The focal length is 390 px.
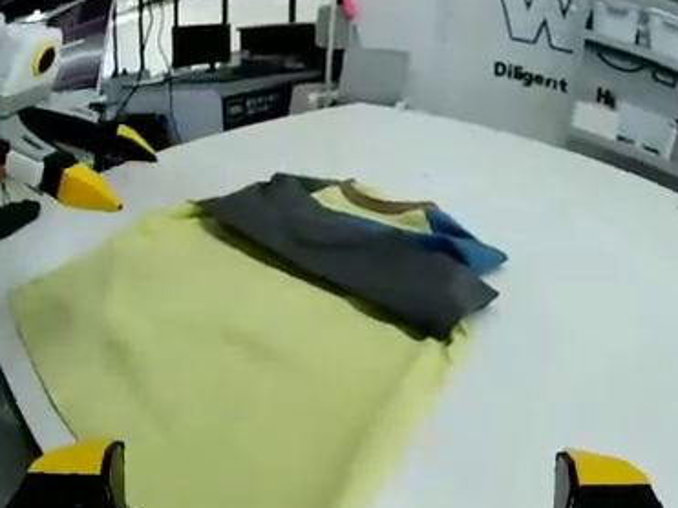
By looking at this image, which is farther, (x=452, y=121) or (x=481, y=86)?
(x=481, y=86)

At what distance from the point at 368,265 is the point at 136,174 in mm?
473

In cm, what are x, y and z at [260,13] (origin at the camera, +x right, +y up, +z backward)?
(-83.1, 264.1, -356.3)

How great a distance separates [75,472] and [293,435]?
0.144 metres

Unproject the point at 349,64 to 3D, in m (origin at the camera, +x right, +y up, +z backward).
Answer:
(0.084, 1.323, -2.466)

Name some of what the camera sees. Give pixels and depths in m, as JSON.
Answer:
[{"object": "garment", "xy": [216, 366], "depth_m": 0.239}]

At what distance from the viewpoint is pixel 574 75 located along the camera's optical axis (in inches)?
80.18

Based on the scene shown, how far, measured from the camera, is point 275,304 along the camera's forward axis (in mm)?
300

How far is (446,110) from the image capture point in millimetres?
2605

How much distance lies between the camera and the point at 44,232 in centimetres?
40.3

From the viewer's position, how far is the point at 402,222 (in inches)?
16.72

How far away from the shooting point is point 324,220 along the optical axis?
1.367 feet

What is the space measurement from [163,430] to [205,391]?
3.8 cm

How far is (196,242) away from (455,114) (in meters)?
2.632

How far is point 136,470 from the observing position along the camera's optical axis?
0.165 meters

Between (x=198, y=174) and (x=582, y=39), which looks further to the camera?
(x=582, y=39)

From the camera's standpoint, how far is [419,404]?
0.220 meters

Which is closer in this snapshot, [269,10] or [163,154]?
[163,154]
